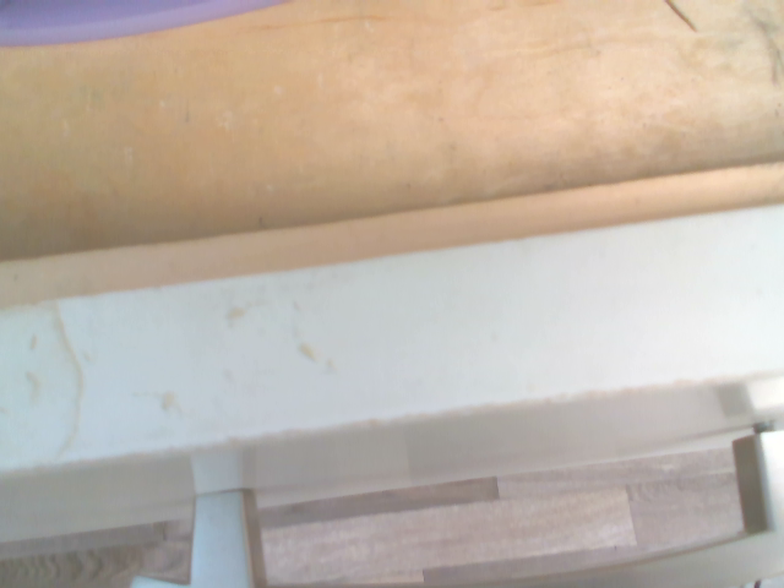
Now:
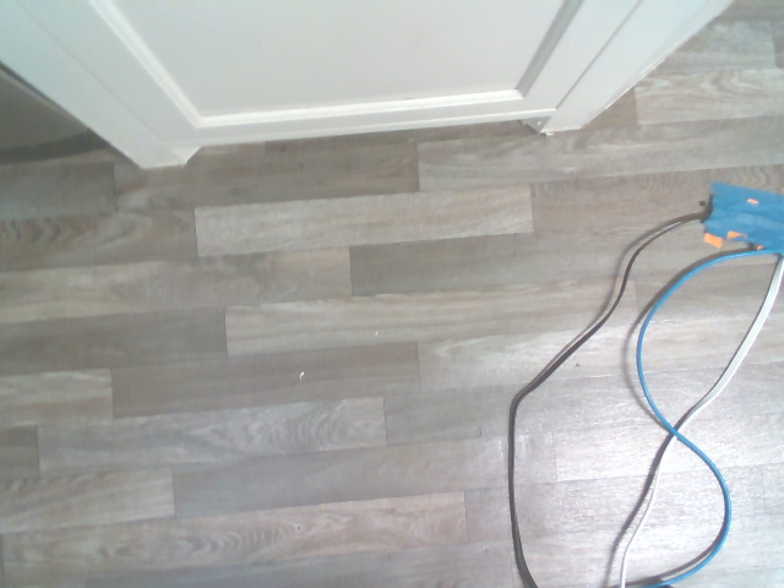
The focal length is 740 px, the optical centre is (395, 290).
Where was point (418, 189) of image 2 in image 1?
[497, 496]
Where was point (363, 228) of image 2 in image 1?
[437, 546]
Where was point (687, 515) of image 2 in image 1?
out of view
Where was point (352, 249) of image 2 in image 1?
[426, 573]
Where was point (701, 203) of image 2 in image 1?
out of view
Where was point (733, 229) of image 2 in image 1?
out of view
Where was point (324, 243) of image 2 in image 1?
[393, 566]
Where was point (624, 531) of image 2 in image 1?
out of view
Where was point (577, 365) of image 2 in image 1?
out of view
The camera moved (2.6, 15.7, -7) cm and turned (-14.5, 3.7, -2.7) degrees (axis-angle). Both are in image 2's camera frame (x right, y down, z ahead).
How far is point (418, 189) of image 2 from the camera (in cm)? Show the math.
In image 1: (497, 496)
Lens distortion: small
Corrected for the turn = (497, 496) rotated by (14.5, -3.7, 2.7) degrees = (441, 306)
Shift in y = 306 - 189 = 117 px
Pixels from centre = 306 - 290 = 16 px
Depth = (focal length * move down - pixels from centre * move ahead) / shift = (740 * 15.7 - 16 * (-7)) / 117 = (11618 - (-112)) / 117 = 11730 / 117 = 100.3 cm
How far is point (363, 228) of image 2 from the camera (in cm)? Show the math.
In image 1: (437, 546)
Lens distortion: small
Corrected for the turn = (437, 546) rotated by (14.5, -3.7, 2.7) degrees = (381, 350)
Shift in y = 350 - 228 = 122 px
Pixels from centre = 350 - 290 = 60 px
Depth = (focal length * move down - pixels from centre * move ahead) / shift = (740 * 15.7 - 60 * (-7)) / 122 = (11618 - (-420)) / 122 = 12038 / 122 = 98.7 cm
